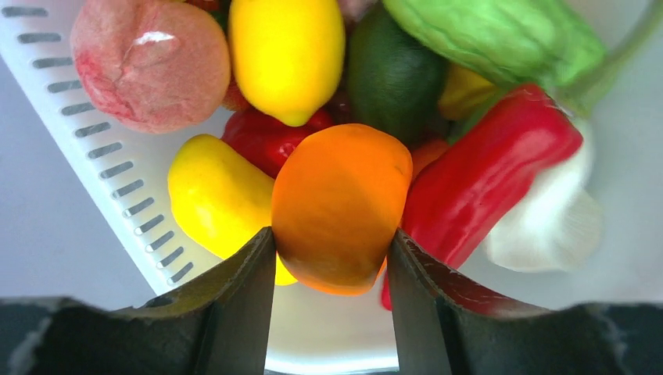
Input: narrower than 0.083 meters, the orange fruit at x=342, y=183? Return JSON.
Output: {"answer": true}
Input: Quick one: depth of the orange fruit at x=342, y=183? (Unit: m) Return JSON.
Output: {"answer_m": 0.130}
